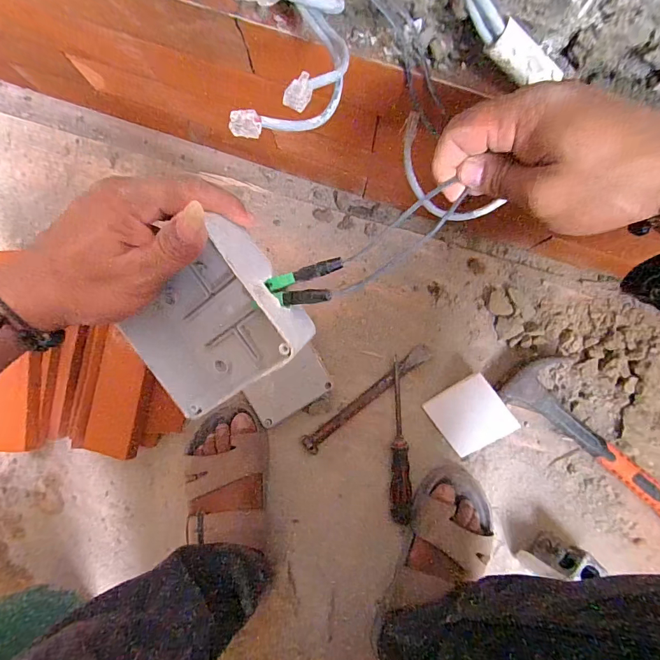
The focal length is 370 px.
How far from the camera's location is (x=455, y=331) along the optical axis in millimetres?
497

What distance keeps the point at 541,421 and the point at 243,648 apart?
0.491 m

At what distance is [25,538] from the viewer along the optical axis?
1.623ft

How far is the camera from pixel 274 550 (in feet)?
1.621

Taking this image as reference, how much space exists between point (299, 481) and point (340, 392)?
132 mm

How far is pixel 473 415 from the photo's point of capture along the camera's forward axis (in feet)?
1.562

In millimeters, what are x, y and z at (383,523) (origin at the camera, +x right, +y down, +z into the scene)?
(70, 253, 489)

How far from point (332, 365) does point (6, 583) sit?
51.6 centimetres

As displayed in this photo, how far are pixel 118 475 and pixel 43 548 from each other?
0.465ft

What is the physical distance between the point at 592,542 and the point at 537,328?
0.291 m

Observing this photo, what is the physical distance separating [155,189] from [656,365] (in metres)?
0.585

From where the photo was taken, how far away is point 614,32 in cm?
22.7

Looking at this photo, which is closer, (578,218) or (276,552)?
(578,218)

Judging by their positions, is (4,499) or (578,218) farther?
(4,499)

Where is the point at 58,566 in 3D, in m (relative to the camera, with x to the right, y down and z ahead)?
(-0.362, 0.314, 0.497)

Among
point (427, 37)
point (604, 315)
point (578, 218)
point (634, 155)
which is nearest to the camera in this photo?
point (634, 155)

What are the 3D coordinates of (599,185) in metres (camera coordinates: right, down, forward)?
(0.129, -0.070, 0.179)

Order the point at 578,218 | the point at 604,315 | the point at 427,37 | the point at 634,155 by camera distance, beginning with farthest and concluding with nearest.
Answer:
the point at 604,315
the point at 427,37
the point at 578,218
the point at 634,155

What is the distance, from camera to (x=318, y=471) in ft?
1.636

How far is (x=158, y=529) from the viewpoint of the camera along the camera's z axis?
489 millimetres

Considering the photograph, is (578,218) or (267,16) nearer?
(578,218)

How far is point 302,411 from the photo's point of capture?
49.3cm

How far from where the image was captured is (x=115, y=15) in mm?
311
